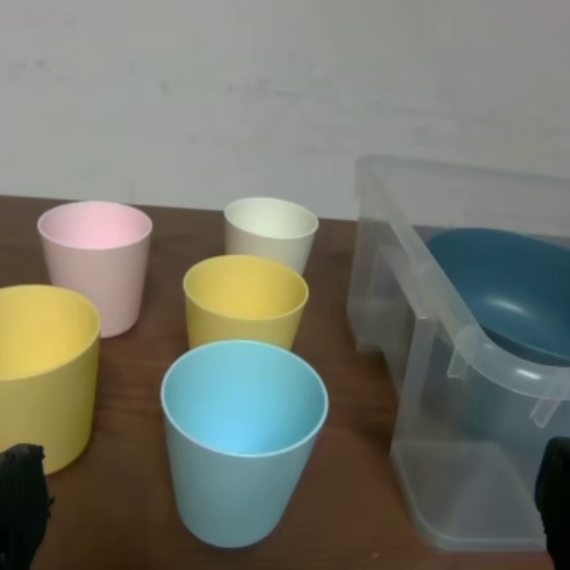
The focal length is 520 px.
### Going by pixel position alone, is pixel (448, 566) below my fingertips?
Yes.

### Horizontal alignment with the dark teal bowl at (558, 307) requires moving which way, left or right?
That's right.

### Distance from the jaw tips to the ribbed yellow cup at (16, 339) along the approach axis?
0.18 meters in the pointing direction.

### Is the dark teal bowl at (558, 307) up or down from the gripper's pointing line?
Go down.

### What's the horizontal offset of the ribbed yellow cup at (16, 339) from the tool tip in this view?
Something like 0.15 meters left.

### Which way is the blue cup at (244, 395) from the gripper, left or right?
Pretty sure it's left.

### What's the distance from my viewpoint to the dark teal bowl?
Estimated at 0.40 meters.

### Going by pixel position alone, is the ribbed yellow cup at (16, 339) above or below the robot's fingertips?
In the picture, the ribbed yellow cup at (16, 339) is above the robot's fingertips.

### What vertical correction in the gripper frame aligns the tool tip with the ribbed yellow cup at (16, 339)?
It's 0.08 meters down.

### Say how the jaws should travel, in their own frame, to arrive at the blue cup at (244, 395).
Move 0.02 meters left, 0.10 meters down and 0.15 meters forward.

